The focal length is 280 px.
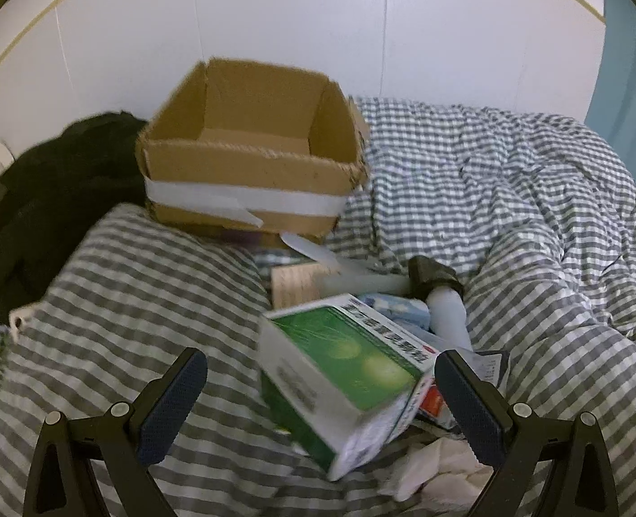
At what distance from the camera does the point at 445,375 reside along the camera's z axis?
0.090 metres

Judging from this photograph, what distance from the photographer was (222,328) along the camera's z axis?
201mm

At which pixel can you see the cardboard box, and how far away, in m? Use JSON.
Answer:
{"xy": [250, 153], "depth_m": 0.209}

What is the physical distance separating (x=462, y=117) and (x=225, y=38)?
49.5cm

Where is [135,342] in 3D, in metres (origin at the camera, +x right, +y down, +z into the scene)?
(-0.131, 0.059, 0.157)

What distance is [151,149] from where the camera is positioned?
0.193 meters

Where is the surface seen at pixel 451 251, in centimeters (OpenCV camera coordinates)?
(16.2, -1.0, 30.6)

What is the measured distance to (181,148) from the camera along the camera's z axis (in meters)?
0.199

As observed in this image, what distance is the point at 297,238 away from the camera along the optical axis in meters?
0.295

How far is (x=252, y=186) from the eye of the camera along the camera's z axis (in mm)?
236

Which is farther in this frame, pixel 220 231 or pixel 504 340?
pixel 220 231

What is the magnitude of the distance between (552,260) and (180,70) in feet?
2.445

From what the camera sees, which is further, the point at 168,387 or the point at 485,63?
the point at 485,63

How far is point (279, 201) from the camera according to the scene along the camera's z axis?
25.3 cm

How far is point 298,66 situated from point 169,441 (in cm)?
60.0

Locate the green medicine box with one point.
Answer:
[345,369]

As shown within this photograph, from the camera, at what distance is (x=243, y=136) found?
1.383 feet

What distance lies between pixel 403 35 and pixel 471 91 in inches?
7.56
